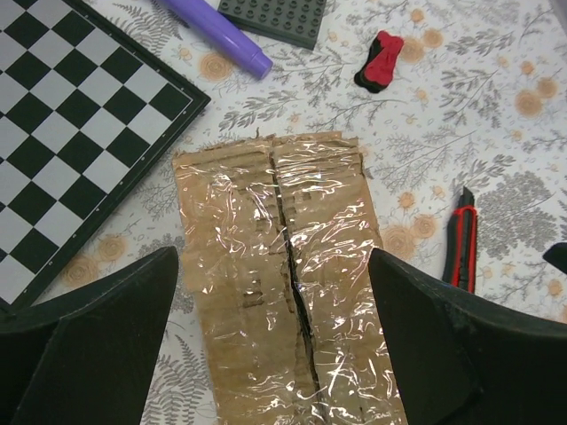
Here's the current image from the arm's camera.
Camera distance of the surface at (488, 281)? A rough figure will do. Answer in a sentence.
In this image, the depth of the surface at (488, 281) is roughly 0.43 metres.
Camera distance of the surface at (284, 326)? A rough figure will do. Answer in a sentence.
In this image, the depth of the surface at (284, 326) is roughly 0.18 metres.
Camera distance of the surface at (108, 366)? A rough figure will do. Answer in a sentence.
In this image, the depth of the surface at (108, 366) is roughly 0.09 metres.
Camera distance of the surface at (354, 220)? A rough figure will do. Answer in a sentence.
In this image, the depth of the surface at (354, 220) is roughly 0.20 metres.
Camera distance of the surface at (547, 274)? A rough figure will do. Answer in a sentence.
In this image, the depth of the surface at (547, 274) is roughly 0.44 metres.
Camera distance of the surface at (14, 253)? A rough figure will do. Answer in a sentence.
In this image, the depth of the surface at (14, 253) is roughly 0.35 metres.
